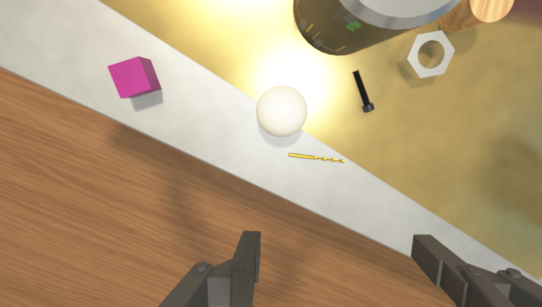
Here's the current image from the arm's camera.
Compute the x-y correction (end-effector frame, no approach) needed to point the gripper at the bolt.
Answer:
right: 40 millimeters, up: 76 millimeters
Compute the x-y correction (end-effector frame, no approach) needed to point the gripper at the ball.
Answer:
left: 27 millimeters, up: 64 millimeters
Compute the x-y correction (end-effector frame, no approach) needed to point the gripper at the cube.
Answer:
left: 133 millimeters, up: 87 millimeters
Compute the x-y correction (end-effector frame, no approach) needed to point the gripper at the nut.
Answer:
right: 97 millimeters, up: 105 millimeters
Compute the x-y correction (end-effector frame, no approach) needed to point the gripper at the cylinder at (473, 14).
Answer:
right: 103 millimeters, up: 128 millimeters
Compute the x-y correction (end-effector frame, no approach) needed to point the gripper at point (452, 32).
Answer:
right: 112 millimeters, up: 123 millimeters
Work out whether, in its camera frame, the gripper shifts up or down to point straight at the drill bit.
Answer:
up
